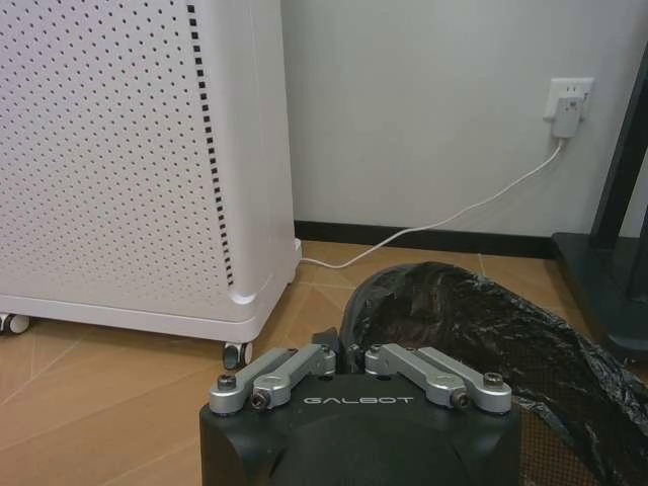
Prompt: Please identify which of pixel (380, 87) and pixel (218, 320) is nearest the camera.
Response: Pixel (218, 320)

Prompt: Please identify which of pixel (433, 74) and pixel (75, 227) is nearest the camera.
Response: Pixel (75, 227)

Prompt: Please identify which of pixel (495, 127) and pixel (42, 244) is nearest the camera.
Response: Pixel (42, 244)

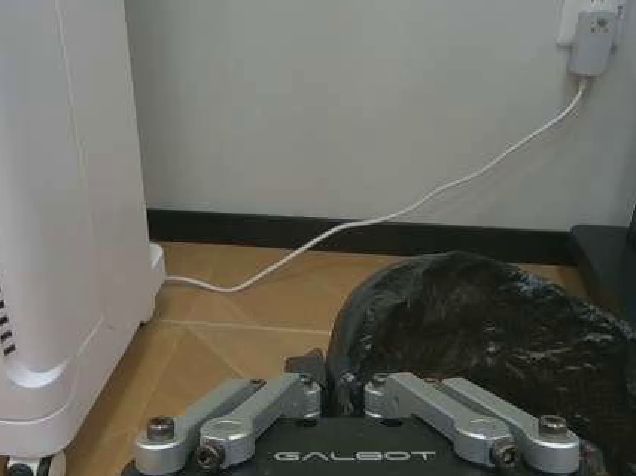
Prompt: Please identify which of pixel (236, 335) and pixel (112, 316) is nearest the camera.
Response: Pixel (112, 316)

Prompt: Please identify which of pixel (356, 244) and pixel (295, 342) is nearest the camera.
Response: Pixel (295, 342)

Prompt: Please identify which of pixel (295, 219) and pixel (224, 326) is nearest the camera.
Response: Pixel (224, 326)

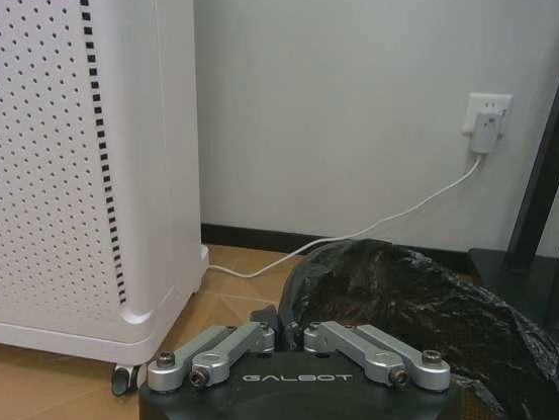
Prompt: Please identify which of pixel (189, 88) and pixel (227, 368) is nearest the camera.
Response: Pixel (227, 368)

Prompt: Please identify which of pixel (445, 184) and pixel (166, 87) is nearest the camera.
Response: Pixel (166, 87)

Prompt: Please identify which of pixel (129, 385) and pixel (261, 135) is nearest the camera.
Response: Pixel (129, 385)

